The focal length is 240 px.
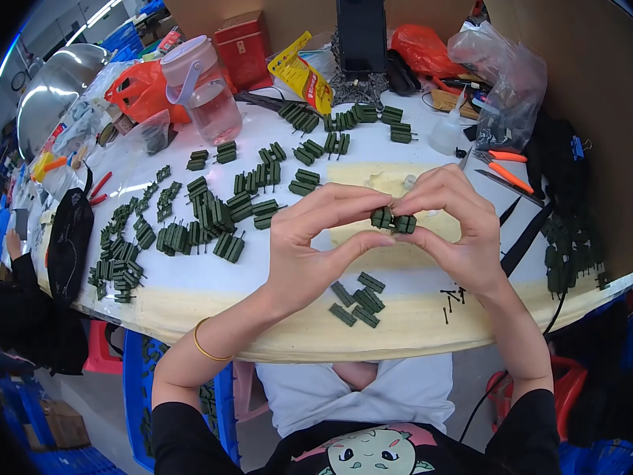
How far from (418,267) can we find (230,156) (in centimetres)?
32.3

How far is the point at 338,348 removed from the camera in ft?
0.83

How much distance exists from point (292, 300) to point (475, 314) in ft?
0.73

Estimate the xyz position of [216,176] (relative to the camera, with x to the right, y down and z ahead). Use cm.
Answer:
(-16.1, -9.6, 36.1)

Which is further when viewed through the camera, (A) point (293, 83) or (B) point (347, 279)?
(A) point (293, 83)

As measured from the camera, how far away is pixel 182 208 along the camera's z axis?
347 millimetres

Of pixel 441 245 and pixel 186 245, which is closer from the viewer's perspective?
pixel 441 245

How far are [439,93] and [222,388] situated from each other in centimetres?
73.0

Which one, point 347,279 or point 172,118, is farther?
point 172,118

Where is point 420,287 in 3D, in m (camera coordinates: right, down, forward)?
(0.123, 0.059, 0.267)

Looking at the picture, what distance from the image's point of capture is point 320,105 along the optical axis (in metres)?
0.36

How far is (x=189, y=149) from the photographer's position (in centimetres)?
40.2

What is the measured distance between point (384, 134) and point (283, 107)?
18.1 centimetres

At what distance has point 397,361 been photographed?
0.45m

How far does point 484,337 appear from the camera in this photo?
232mm

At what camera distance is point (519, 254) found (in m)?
0.26

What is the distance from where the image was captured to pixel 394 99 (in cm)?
39.0

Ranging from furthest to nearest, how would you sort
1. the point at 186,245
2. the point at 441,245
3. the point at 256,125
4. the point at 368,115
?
1. the point at 256,125
2. the point at 368,115
3. the point at 186,245
4. the point at 441,245

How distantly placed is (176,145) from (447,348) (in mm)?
579

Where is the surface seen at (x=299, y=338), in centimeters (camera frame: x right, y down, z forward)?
(-2.1, 11.4, 26.1)

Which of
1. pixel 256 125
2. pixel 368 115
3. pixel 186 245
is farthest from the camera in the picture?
pixel 256 125

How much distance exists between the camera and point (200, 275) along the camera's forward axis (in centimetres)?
30.7

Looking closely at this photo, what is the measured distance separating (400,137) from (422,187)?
209 mm
